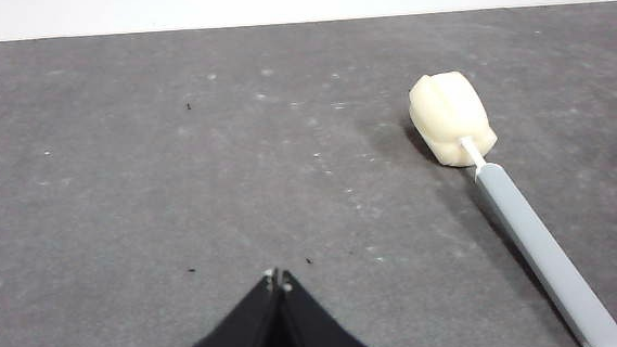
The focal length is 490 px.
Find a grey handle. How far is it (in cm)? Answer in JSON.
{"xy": [577, 301], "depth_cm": 25.8}
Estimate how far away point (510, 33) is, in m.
0.678
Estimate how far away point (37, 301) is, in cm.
28.1
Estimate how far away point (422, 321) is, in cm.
26.4
